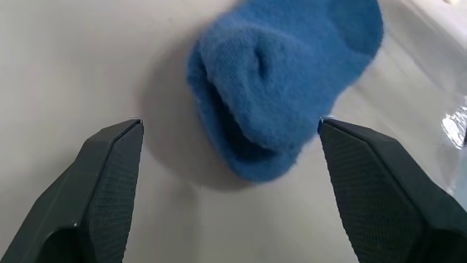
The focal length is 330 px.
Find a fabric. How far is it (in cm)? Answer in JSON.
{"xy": [270, 67], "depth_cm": 13.3}
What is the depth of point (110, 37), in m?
0.138
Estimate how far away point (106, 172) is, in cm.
7.0
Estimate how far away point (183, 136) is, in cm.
12.6
